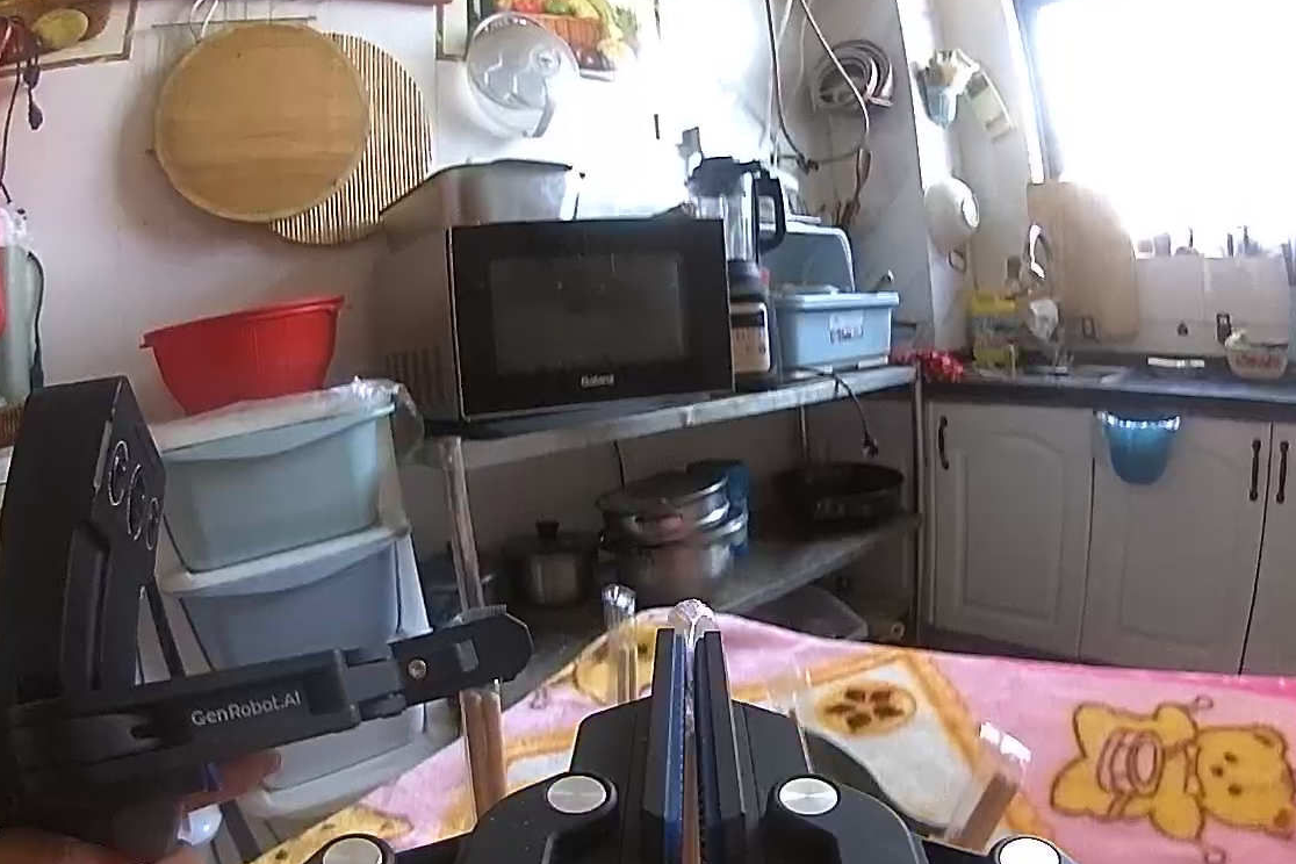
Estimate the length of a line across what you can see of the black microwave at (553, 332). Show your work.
Physical span ≈ 24.9 cm
Edges: (544, 221), (560, 406)
Span in the image = √((560 - 544)² + (406 - 221)²) = 186 px
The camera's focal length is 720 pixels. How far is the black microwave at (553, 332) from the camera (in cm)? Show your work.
Depth = focal length · physical span / span in the image = 720 · 24.9 / 186 = 96.4 cm
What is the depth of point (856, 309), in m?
1.520
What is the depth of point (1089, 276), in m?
1.715
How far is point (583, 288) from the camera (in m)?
0.928
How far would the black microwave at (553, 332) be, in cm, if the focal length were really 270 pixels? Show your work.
Depth = focal length · physical span / span in the image = 270 · 24.9 / 186 = 36.1 cm
